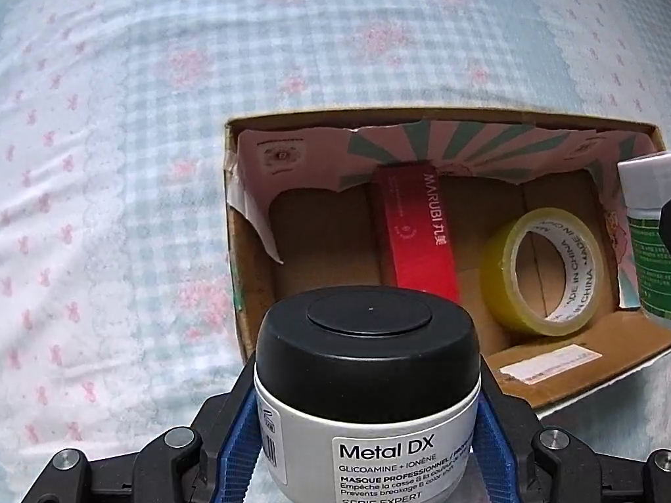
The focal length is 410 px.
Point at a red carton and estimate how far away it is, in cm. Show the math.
Position in the image: (421, 238)
Edge pixels: (378, 243), (448, 230)
Size in the image = sqrt((448 - 378)^2 + (243 - 230)^2) = 71 px
Physical size ≈ 4.7 cm
Distance from the camera = focal length * physical size / size in the image = 410 * 4.7 / 71 = 27.1 cm
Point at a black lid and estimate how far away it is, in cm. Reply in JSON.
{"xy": [369, 383], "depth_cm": 7.5}
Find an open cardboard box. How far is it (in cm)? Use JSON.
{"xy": [566, 376], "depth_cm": 21.6}
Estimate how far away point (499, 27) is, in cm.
34.8
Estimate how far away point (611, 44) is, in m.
0.382
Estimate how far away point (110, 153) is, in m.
0.264
